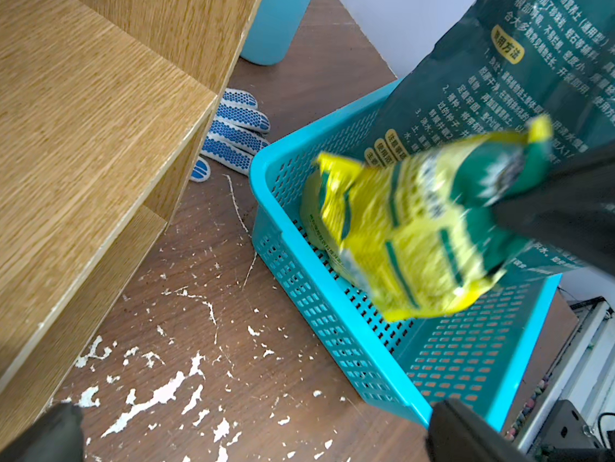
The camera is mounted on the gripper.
depth of point (262, 457) 0.301 m
Straight-line distance, point (69, 172) to point (262, 457)? 0.258 m
How far from the camera would you say point (69, 172) is? 0.142 m
